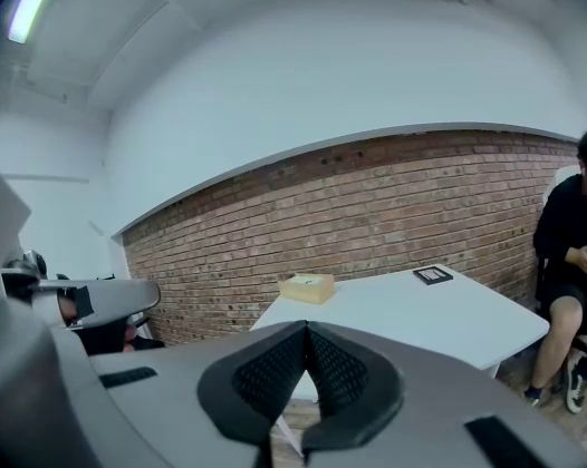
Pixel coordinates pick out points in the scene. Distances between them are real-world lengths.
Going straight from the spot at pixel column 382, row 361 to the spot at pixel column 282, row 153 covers 0.877 m.
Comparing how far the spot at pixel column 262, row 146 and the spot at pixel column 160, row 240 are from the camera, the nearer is the spot at pixel column 262, row 146.
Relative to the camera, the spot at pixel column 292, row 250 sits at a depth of 0.941 m.
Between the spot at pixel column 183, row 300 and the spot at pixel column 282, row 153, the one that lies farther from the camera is the spot at pixel column 183, row 300.
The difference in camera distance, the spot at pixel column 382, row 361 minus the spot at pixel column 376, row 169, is -0.735 m.
